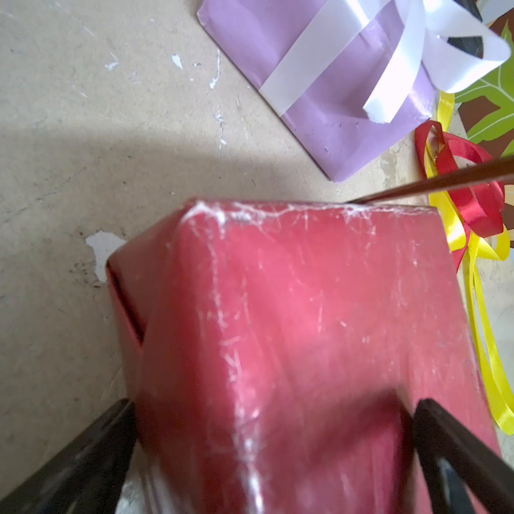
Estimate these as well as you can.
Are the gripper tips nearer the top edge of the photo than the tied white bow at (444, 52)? Nope.
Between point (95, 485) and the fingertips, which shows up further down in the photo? Point (95, 485) is further down in the photo.
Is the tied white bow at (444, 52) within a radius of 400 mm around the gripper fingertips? Yep
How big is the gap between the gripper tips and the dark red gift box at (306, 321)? Close to 4.1 cm.
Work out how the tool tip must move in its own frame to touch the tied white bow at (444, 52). The gripper should go 8.9 cm right, 10.9 cm up and 12.2 cm forward.
